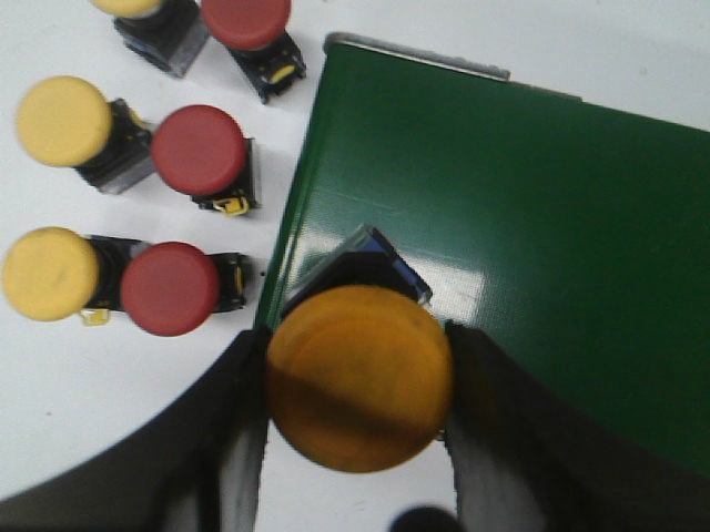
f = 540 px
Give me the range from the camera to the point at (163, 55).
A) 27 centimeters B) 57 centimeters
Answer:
A) 27 centimeters
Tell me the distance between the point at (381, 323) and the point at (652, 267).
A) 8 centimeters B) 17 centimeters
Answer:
B) 17 centimeters
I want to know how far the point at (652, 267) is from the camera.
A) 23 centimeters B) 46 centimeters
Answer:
A) 23 centimeters
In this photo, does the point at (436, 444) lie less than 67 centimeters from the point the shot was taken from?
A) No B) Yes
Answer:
B) Yes
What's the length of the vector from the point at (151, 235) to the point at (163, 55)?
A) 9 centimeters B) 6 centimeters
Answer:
A) 9 centimeters
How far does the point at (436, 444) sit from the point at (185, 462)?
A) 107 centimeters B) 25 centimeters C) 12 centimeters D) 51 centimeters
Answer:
B) 25 centimeters
